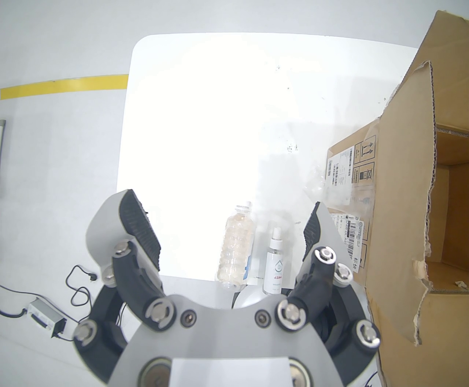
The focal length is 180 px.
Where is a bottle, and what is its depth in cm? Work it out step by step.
Location: (238, 239)
Endpoints: (223, 242), (252, 247)
Size in the image = √((252 - 223)² + (247 - 242)²) = 29 px
Actual size ≈ 6.1 cm
Distance = focal length · actual size / size in the image = 180 · 6.1 / 29 = 37.9 cm
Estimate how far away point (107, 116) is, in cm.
107.0
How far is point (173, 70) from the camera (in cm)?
41.4
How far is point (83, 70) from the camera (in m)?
1.091
